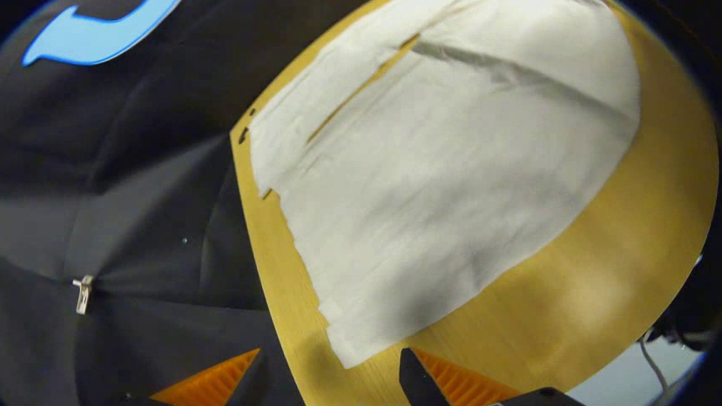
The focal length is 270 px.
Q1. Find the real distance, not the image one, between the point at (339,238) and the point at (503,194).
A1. approx. 163 mm

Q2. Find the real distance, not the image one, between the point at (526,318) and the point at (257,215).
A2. approx. 374 mm

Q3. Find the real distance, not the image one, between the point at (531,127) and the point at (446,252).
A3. approx. 144 mm

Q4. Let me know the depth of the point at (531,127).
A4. approx. 192 mm

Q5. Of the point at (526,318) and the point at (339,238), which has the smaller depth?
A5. the point at (526,318)

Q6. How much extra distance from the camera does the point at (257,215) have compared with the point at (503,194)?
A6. approx. 199 mm

